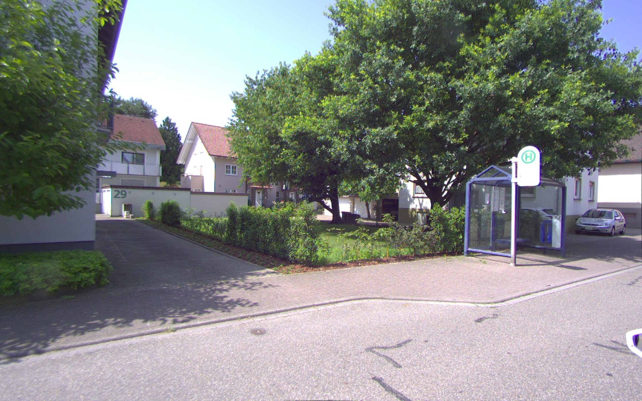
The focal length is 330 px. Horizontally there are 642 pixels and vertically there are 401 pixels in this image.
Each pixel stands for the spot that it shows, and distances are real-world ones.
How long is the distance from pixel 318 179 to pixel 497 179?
1210cm

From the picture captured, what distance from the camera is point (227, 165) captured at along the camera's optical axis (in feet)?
126

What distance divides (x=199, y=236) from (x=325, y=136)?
6.37 meters

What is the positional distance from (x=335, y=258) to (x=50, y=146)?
6.00 m

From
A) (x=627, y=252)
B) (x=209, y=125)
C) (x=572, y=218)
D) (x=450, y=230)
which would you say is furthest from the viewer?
(x=209, y=125)

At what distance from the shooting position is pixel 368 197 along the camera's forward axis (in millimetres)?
34592

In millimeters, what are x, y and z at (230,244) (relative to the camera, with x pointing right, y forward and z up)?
(-2983, 10525, -1269)

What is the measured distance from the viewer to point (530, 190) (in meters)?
20.6

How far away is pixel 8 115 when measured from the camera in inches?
175

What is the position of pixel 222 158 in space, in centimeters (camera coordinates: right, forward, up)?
(-1160, 3787, 492)

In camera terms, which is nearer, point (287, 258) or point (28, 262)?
point (28, 262)

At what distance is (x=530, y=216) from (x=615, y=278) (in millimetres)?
6200

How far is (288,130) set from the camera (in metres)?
14.7

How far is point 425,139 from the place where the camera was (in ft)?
38.8

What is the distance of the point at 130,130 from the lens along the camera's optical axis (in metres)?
34.0

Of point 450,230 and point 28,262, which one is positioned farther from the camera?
point 450,230

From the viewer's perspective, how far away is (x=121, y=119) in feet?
118

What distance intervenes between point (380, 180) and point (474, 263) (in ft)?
15.5

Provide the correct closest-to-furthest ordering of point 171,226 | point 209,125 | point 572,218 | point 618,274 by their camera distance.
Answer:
point 618,274, point 171,226, point 572,218, point 209,125

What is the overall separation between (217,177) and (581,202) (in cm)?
3345

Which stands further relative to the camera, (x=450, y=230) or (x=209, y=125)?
(x=209, y=125)

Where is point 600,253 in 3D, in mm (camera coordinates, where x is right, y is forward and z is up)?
(9140, 10858, -1610)

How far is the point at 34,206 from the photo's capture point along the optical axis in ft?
16.2
